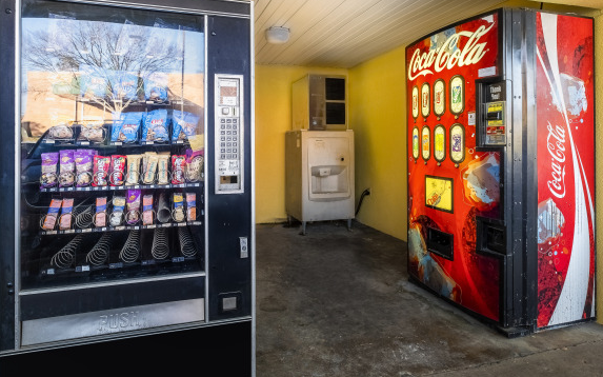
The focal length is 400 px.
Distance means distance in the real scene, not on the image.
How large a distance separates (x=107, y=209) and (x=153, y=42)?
833 mm

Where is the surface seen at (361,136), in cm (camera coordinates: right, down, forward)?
(91, -80, 614)

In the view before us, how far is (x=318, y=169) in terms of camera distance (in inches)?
220

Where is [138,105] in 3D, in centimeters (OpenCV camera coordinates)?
(-80, -41, 196)

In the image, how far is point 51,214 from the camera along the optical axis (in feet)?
6.00

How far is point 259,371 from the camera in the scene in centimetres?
224

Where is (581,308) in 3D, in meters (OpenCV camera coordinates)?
(1.91, 0.82, 2.78)

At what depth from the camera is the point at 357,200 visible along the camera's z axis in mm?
6360

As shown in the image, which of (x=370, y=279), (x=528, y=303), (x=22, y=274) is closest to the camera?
(x=22, y=274)

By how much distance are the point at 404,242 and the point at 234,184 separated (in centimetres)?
364

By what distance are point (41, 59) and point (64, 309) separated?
42.3 inches

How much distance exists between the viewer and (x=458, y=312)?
119 inches

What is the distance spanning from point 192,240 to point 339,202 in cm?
374

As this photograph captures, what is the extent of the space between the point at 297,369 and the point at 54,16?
2123 mm

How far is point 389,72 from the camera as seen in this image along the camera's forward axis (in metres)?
5.29

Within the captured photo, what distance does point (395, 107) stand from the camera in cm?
517

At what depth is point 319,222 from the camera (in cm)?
633

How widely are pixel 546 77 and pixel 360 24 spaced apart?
6.86 feet

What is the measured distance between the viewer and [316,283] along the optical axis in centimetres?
369

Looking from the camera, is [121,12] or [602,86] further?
[602,86]

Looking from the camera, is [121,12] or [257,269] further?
[257,269]

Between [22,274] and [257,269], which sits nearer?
[22,274]

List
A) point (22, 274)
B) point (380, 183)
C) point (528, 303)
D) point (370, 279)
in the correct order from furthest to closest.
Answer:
point (380, 183), point (370, 279), point (528, 303), point (22, 274)
